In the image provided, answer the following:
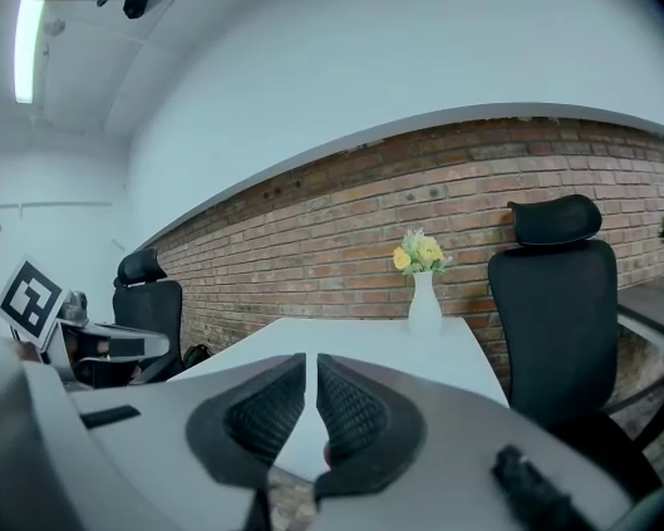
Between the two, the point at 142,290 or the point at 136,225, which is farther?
the point at 136,225

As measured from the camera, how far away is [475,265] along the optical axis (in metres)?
0.607

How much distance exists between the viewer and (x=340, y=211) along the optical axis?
76.7 cm

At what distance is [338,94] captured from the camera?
0.561 meters

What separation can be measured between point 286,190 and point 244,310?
2.444 feet

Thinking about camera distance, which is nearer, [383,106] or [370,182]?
[383,106]

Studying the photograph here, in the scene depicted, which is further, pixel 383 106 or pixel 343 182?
pixel 343 182

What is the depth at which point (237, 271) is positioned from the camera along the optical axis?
1.043m

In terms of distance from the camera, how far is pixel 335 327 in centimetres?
75.4

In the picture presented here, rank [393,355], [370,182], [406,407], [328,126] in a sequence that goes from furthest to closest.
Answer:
[370,182]
[328,126]
[393,355]
[406,407]

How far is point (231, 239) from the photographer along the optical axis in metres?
1.034

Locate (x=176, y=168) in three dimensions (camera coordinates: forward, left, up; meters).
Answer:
(1.012, 1.103, 0.702)

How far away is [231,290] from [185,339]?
108.0 centimetres

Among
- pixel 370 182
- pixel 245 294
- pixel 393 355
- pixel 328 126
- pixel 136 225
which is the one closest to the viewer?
pixel 393 355

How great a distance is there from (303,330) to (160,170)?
5.811 ft

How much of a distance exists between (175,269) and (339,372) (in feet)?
6.325

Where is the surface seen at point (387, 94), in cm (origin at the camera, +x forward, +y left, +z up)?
(50.5, -20.1, 57.0)

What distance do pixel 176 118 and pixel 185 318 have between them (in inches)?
69.08

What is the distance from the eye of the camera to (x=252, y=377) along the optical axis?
0.076 meters

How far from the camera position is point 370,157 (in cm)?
69.1

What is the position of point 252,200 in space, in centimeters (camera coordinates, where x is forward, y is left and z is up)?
(93.5, 42.1, 35.4)

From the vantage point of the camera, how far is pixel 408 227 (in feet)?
2.229

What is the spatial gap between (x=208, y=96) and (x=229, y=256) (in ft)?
3.554
